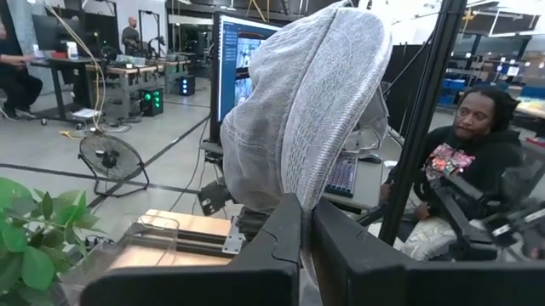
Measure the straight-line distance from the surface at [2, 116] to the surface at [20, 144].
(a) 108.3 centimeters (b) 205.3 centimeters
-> a
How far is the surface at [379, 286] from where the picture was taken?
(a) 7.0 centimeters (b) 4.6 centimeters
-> b
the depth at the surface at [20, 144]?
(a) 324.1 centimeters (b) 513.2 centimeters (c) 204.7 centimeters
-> a
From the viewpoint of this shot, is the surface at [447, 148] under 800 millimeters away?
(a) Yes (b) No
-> b
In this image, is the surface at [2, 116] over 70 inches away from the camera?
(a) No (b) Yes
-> b
